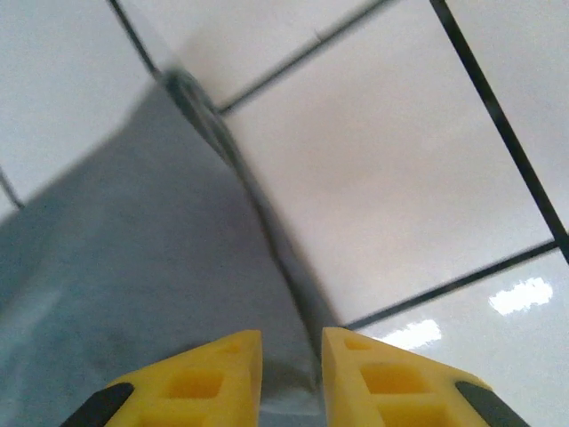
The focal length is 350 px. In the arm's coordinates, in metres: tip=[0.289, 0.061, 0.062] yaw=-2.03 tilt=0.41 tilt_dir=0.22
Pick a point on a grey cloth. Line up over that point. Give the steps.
Grey cloth: pixel (139, 261)
Spot straight below the gripper: (323, 285)
Offset right in the picture ≈ -0.084 m
Offset up in the picture ≈ 0.005 m
Picture right, in the arm's axes = (cos(yaw), sin(yaw)) = (cos(-2.03), sin(-2.03)) = (-0.443, -0.896)
Picture up, in the arm's axes = (-sin(yaw), cos(yaw)) = (0.896, -0.443)
Move = offset right × picture right + offset up × picture up = -0.084 × (-0.443, -0.896) + 0.005 × (0.896, -0.443) = (0.042, 0.073) m
Goal = tip + move = (0.289, 0.061) + (0.042, 0.073) = (0.331, 0.134) m
Length of the move = √(0.042² + 0.073²) = 0.084 m
Lined up before the move (within 0.02 m)? 0.084 ≥ 0.02, so no
